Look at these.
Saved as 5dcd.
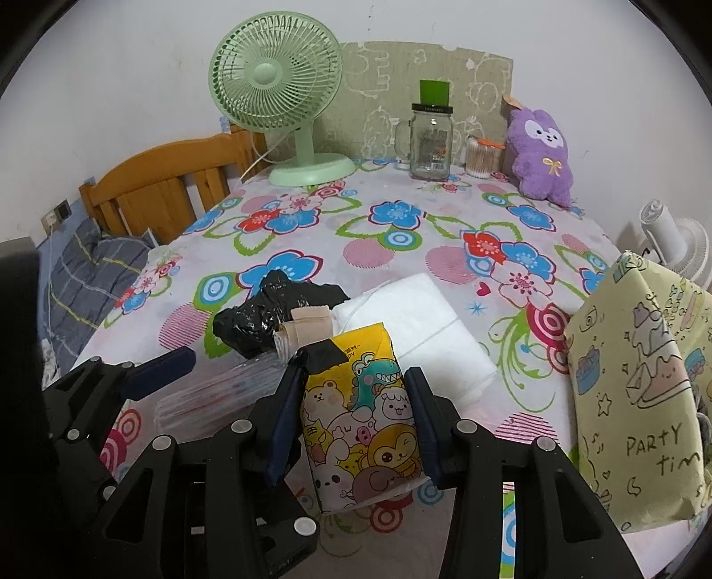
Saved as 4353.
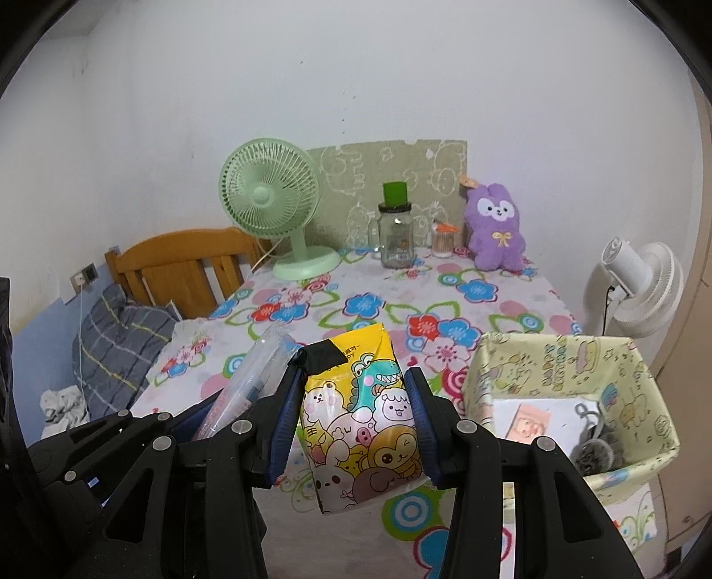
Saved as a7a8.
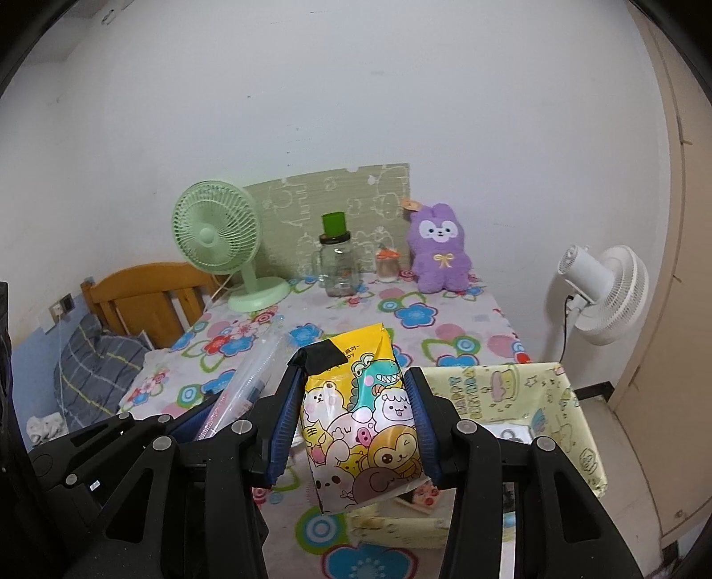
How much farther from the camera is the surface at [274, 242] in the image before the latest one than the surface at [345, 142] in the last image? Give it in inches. 7.8 inches
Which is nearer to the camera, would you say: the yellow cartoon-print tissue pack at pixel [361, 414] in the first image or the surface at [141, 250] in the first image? the yellow cartoon-print tissue pack at pixel [361, 414] in the first image
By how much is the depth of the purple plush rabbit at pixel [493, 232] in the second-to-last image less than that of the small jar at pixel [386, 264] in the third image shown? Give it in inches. 4.8 inches
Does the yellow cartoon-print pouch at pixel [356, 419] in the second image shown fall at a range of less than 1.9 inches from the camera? no
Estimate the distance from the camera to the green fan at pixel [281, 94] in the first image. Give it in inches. 11.9 inches
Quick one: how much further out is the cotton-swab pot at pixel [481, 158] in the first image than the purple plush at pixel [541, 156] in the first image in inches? 3.1 inches
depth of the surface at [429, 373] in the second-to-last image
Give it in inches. 13.3 inches
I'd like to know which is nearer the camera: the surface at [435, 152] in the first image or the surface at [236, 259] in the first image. the surface at [236, 259] in the first image
